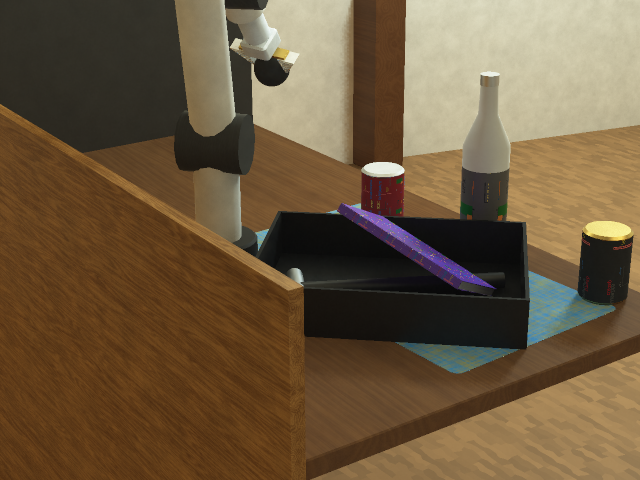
Order the ball near (269,72) and the book near (417,250) by distance to the camera: which is closest?
Answer: Weighing the ball near (269,72) against the book near (417,250) for camera distance, the nearer is the book.
What distance is the bottle near (486,159) from the camera at, in m? Roughly is fine.
Answer: The camera sees the bottle near (486,159) at a depth of 1.9 m.
Work out how far the spot at pixel (19,232) is from the camera's viewpoint. Answer in m. Roughly is fine.
Answer: The depth at the spot at pixel (19,232) is 2.0 m.
